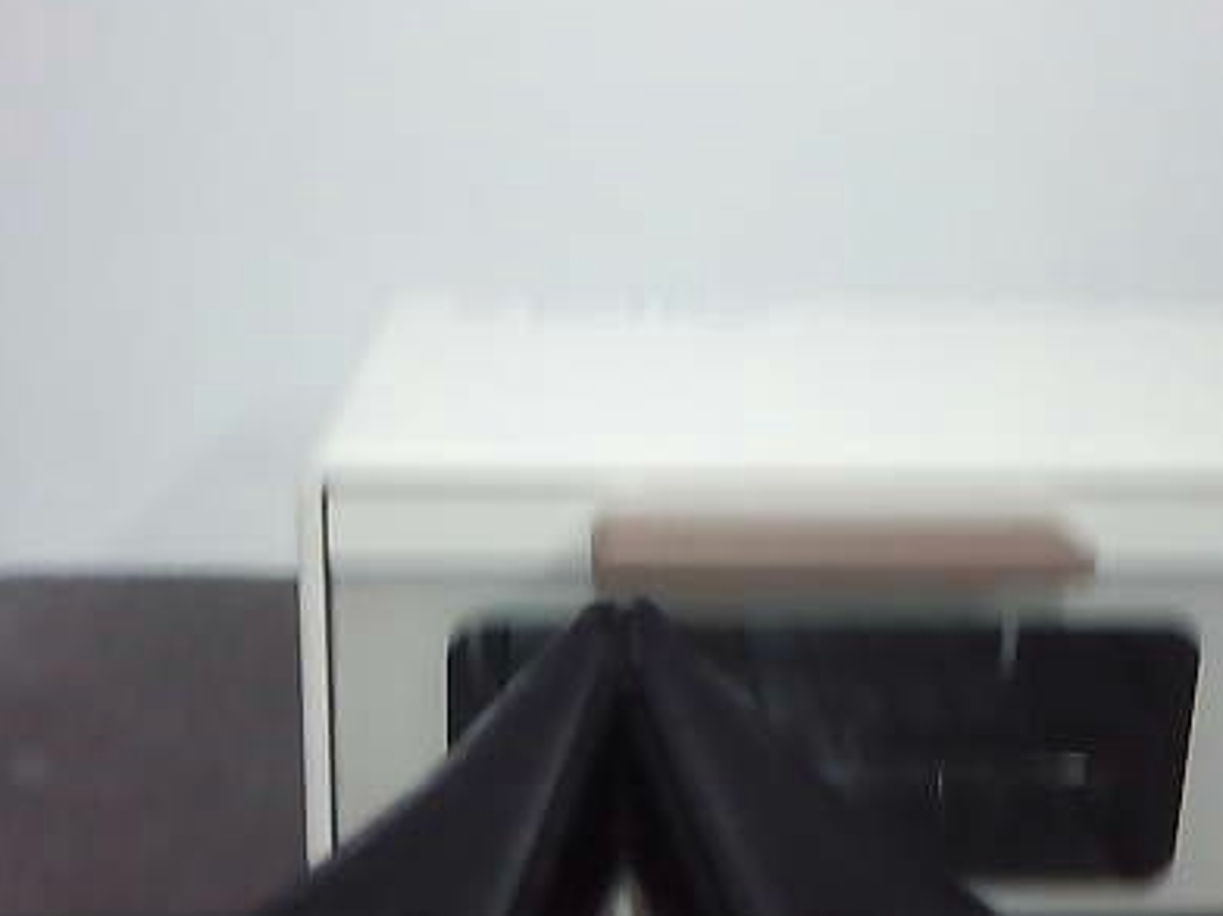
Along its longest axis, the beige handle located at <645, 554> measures 13.8 cm.
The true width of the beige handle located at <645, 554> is 2.0 cm.
